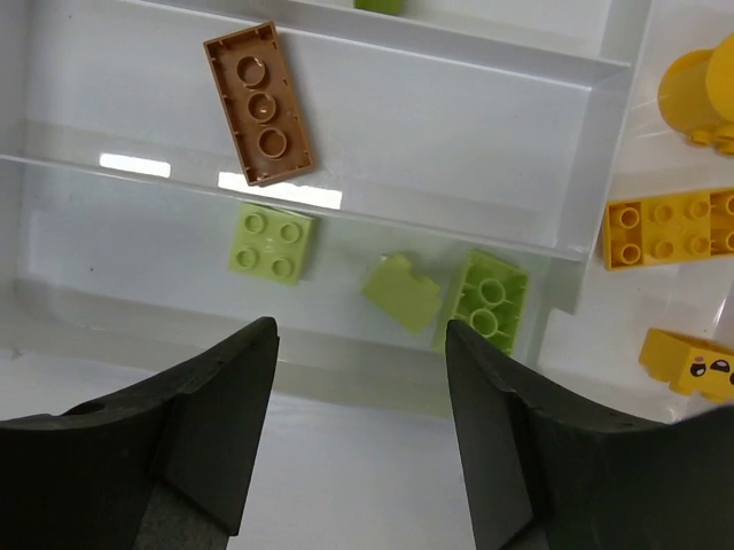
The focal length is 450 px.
If the lime green brick near (271, 237) were picked up and set down at the square lime brick near (487, 289), which way would it have moved across the image: left or right? right
Is a gripper opening of 2 centimetres wide enough to fit around the lime green brick near (271, 237)? no
